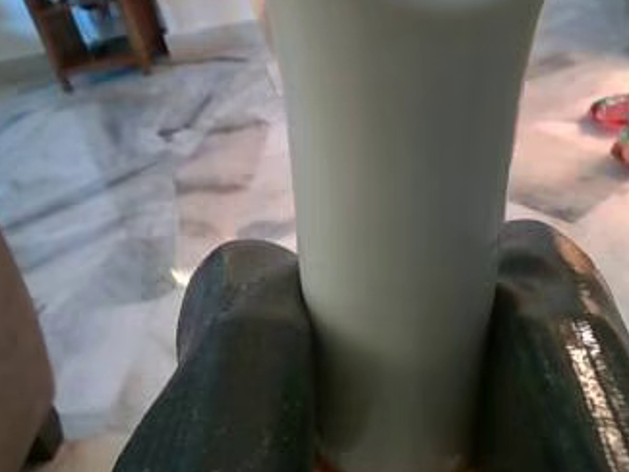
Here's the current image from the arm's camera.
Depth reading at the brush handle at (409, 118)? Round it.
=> 0.06 m
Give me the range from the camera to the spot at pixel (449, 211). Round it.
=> 0.07 m
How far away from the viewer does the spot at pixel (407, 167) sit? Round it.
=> 0.07 m
